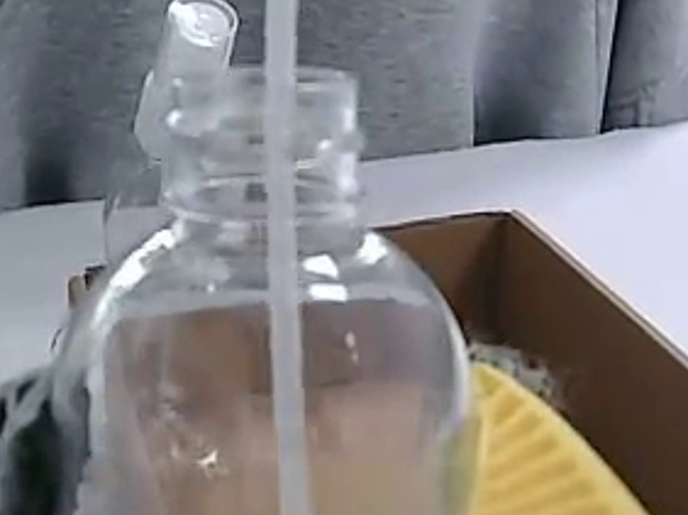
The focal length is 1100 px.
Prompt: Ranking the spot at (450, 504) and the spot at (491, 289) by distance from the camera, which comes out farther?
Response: spot at (491, 289)

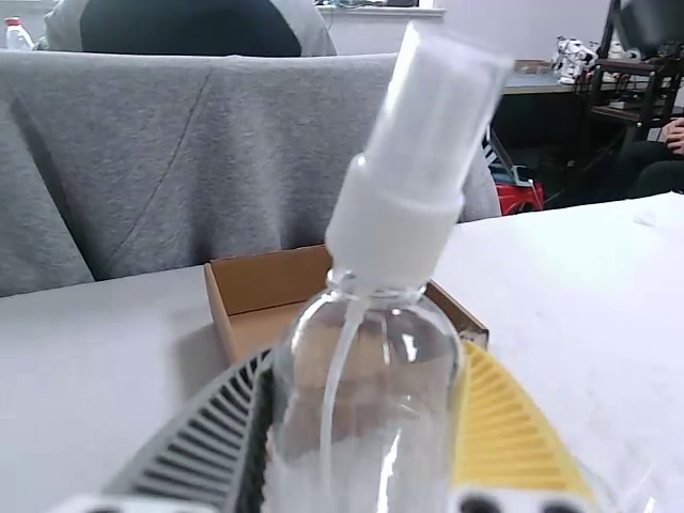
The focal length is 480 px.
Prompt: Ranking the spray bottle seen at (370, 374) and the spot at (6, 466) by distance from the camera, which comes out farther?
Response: spot at (6, 466)

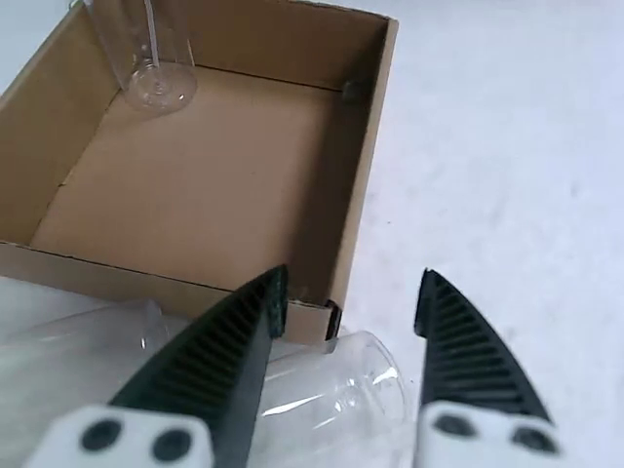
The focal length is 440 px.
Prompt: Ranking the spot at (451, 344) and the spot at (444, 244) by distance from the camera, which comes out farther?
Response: spot at (444, 244)

